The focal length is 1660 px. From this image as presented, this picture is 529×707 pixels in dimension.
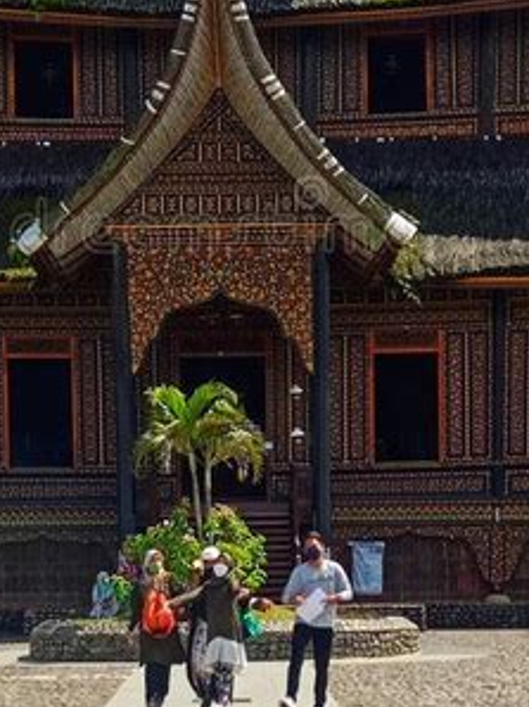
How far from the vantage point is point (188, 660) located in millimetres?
15530

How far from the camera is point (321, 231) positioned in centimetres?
2295

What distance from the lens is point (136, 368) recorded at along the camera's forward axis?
23219mm

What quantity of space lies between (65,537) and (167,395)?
5.20m

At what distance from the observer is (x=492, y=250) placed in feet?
80.7

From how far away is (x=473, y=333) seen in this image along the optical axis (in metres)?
25.8

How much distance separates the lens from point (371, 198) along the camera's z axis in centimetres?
2234

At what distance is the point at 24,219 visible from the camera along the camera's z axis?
25.2 m

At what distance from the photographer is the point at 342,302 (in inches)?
1013

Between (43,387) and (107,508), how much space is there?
246cm

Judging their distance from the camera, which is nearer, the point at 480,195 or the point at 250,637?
the point at 250,637

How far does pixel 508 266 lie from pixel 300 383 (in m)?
3.73

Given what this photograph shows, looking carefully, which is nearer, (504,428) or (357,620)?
(357,620)

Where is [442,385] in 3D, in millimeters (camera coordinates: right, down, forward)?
(2758, 488, 25914)

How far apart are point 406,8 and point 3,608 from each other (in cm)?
1134

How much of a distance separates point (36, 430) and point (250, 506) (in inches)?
168

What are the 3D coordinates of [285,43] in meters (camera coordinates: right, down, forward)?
(0.36, -5.12, 27.18)

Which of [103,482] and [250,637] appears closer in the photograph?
[250,637]

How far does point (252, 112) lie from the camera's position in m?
22.6

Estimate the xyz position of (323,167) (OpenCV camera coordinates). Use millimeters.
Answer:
(810, -2535, 22487)

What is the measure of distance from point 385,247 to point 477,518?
210 inches
